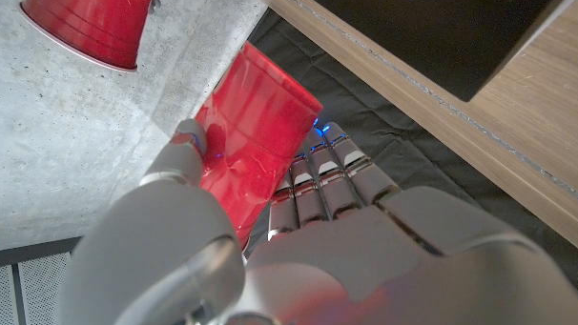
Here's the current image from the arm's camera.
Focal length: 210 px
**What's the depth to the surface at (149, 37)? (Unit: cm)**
roughly 82.3 centimeters

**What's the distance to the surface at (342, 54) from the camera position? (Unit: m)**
roughly 0.665 meters

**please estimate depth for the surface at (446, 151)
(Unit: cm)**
roughly 62.5 centimeters

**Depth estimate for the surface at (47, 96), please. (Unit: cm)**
roughly 73.0 centimeters

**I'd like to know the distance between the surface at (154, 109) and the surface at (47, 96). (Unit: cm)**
roughly 34.8 centimeters

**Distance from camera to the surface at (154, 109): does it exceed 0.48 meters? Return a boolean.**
true

